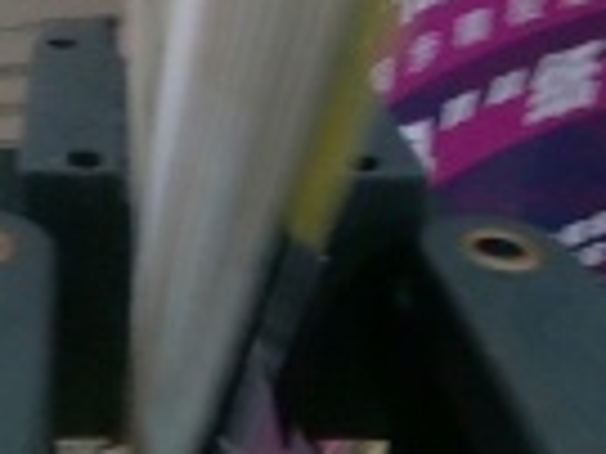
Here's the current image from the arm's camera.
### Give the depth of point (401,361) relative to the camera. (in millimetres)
85

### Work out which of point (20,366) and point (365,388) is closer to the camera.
point (20,366)

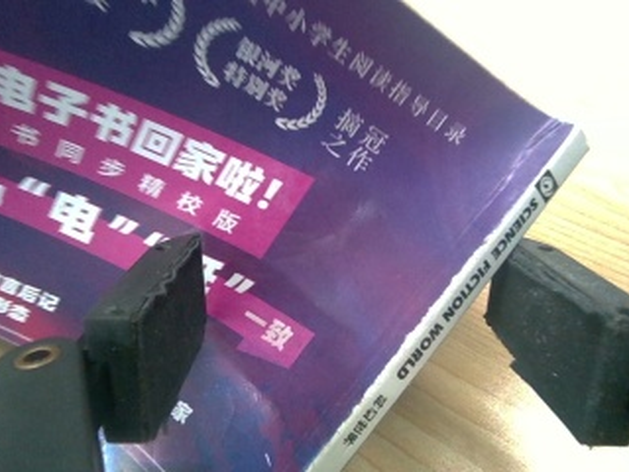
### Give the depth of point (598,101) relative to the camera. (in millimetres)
203

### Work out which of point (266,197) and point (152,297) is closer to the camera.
point (152,297)

